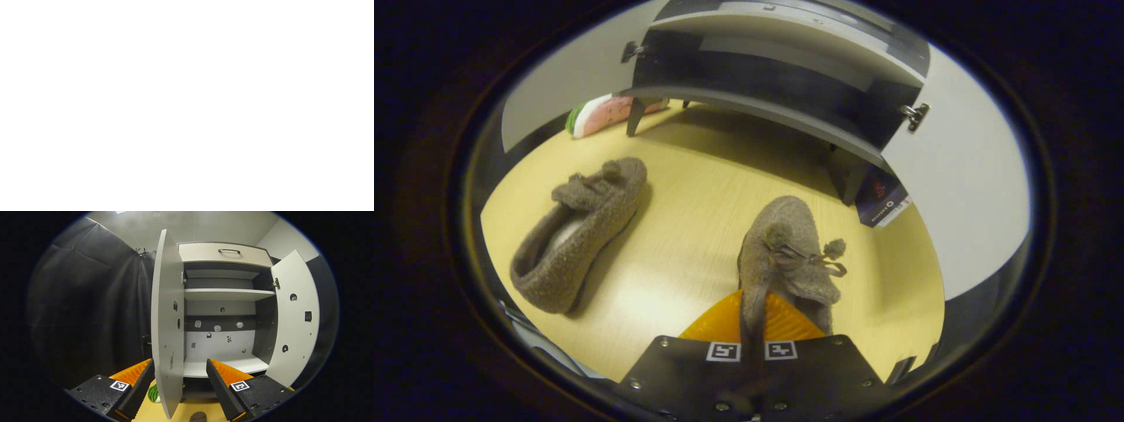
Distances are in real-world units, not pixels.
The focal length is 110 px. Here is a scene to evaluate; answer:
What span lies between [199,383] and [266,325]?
0.57m

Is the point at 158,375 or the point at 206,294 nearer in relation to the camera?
the point at 158,375

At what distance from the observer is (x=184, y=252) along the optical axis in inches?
17.70

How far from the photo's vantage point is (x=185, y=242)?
1.521 ft

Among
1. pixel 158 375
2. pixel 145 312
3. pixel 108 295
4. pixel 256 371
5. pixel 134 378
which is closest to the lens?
pixel 134 378

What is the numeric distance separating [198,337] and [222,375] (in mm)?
559

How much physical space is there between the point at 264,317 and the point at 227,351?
0.34 meters

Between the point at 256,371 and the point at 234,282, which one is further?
the point at 234,282

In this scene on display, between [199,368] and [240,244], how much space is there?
2.717ft

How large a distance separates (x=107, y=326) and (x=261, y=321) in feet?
3.20

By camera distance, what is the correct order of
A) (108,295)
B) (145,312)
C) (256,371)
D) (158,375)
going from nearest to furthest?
(158,375) → (256,371) → (108,295) → (145,312)

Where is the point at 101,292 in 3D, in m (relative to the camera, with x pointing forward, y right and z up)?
(0.490, -0.539, 0.169)

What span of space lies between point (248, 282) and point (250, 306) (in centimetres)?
18.8

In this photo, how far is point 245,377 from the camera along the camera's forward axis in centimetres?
8.2

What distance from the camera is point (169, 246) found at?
0.24 meters

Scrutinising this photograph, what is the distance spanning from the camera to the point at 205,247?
1.433ft

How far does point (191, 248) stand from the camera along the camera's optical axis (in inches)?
17.63

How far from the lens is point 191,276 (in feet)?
2.04

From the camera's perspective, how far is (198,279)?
650mm

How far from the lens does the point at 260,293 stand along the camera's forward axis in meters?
0.39

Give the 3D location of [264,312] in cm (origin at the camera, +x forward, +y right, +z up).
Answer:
(48.6, 45.1, 2.1)

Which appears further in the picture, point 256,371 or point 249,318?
point 249,318

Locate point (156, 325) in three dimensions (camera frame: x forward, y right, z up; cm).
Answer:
(18.7, -5.7, -1.9)
